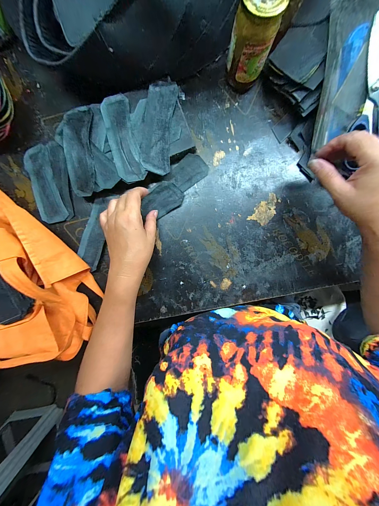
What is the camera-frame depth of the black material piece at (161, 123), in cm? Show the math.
Opposite edges: (163, 84), (153, 173)
Actual span across the line of sight ≈ 15.4 cm
Apparent span = √((163 - 153)² + (173 - 84)²) = 90 px
Focal length ≈ 180 px
Distance from the camera = focal length × actual span / apparent span = 180 × 15.4 / 90 = 30.8 cm
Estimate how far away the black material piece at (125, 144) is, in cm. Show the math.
Opposite edges: (111, 96), (133, 182)
Actual span across the line of sight ≈ 15.3 cm
Apparent span = √((133 - 111)² + (182 - 96)²) = 89 px
Distance from the camera = focal length × actual span / apparent span = 180 × 15.3 / 89 = 30.9 cm
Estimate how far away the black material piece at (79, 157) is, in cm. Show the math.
Opposite edges: (76, 108), (80, 196)
Actual span across the line of sight ≈ 15.4 cm
Apparent span = √((80 - 76)² + (196 - 108)²) = 88 px
Distance from the camera = focal length × actual span / apparent span = 180 × 15.4 / 88 = 31.5 cm
